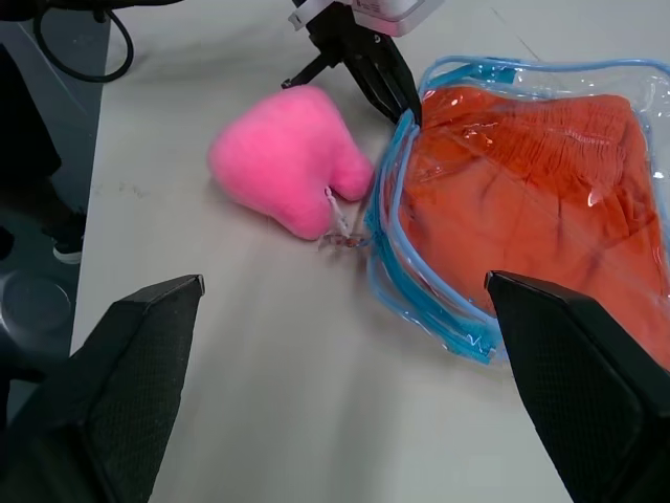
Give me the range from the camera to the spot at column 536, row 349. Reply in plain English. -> 0.080 m from the camera.
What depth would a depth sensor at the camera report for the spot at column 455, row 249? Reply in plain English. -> It's about 0.230 m away.
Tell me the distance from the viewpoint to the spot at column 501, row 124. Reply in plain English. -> The camera is 0.285 m from the spot at column 501, row 124.
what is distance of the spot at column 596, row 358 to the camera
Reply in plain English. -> Estimated at 0.064 m.
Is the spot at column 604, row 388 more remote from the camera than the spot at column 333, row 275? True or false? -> false
